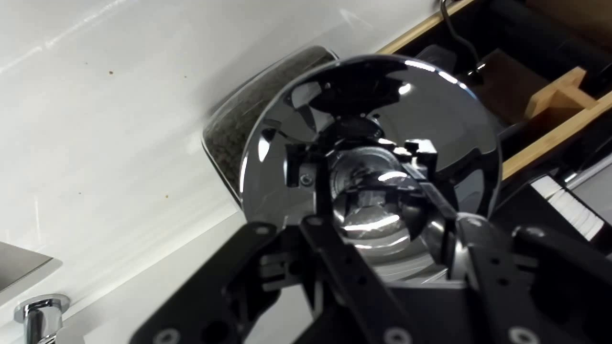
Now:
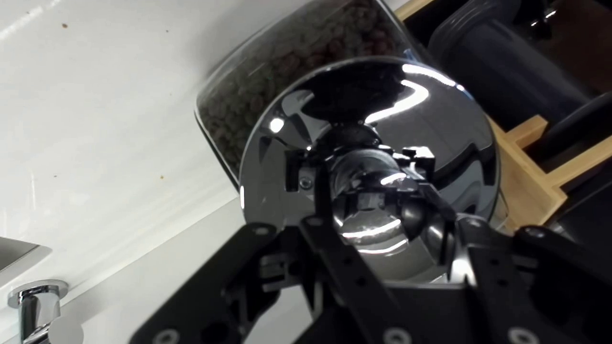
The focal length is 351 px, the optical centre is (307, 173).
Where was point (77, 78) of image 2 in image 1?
[111, 112]
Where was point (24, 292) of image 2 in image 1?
[30, 306]
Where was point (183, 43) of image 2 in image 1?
[195, 86]
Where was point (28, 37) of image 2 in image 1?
[81, 81]
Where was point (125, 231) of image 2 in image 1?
[128, 247]
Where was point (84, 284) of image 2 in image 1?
[85, 300]
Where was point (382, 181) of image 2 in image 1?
moved
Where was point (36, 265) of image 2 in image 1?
[43, 279]
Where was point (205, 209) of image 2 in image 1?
[200, 228]
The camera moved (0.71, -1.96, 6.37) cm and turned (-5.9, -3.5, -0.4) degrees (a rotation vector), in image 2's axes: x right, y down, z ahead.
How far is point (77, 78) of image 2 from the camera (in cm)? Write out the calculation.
Same point in image 1: (111, 112)
Lens distortion: small
Without the rotation = (111, 112) rotated by (5.9, 3.5, 0.4) degrees = (135, 75)
Disparity in x = 135 - 77 = 58 px
Pixels from centre = 135 - 307 = -172 px
Depth = (focal length * move right - pixels from centre * move ahead) / disparity = (351 * 0.71 - (-172) * 6.37) / 58 = (249.21 - (-1095.64)) / 58 = 1344.85 / 58 = 23.2 cm
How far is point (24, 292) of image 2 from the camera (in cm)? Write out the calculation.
Same point in image 1: (30, 306)
Lens distortion: small
Without the rotation = (30, 306) rotated by (5.9, 3.5, 0.4) degrees = (70, 260)
Disparity in x = 70 - 24 = 46 px
Pixels from centre = 70 - 307 = -237 px
Depth = (focal length * move right - pixels from centre * move ahead) / disparity = (351 * 0.71 - (-237) * 6.37) / 46 = (249.21 - (-1509.69)) / 46 = 1758.9 / 46 = 38.2 cm
